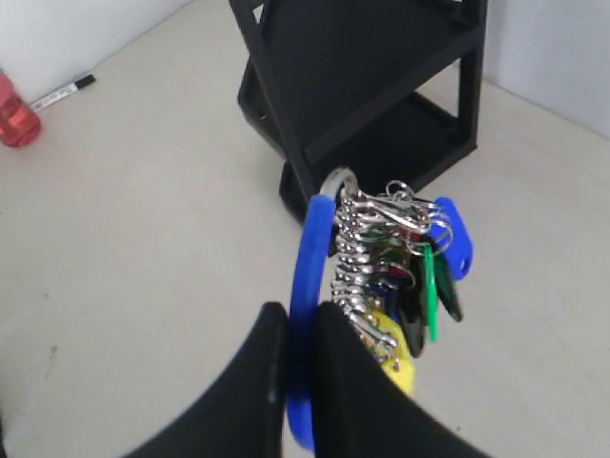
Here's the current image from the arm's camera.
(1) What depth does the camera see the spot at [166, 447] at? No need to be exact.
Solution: Around 6 centimetres
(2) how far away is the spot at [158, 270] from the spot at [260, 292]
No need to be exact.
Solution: Around 14 centimetres
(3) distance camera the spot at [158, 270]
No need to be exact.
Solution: Around 62 centimetres
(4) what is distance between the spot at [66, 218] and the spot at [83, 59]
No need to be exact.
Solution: Around 36 centimetres
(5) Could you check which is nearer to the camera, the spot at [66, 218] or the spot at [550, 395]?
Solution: The spot at [550, 395]
